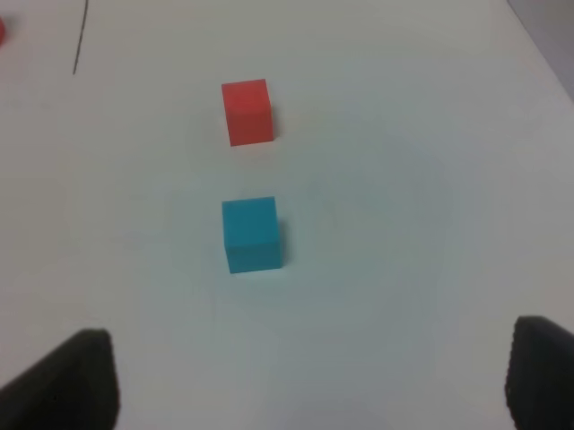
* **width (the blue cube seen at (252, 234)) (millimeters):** 41
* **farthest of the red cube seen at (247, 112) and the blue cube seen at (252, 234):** red cube
